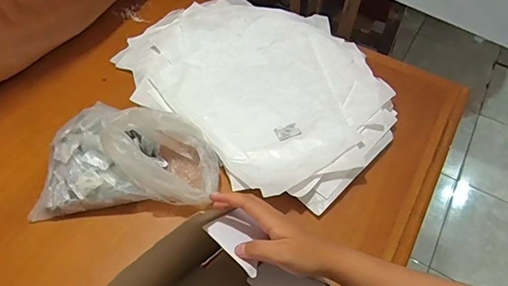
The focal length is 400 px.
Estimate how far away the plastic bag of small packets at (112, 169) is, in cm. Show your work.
Edge pixels: (43, 186), (219, 169)
Physical span ≈ 26.6 cm
Span in the image = √((219 - 43)² + (186 - 169)²) = 177 px
Distance = focal length · physical span / span in the image = 400 · 26.6 / 177 = 60.1 cm
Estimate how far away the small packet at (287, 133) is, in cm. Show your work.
Edge pixels: (276, 136), (298, 127)
Physical span ≈ 4.0 cm
Span in the image = √((298 - 276)² + (136 - 127)²) = 24 px
Distance = focal length · physical span / span in the image = 400 · 4.0 / 24 = 66.7 cm
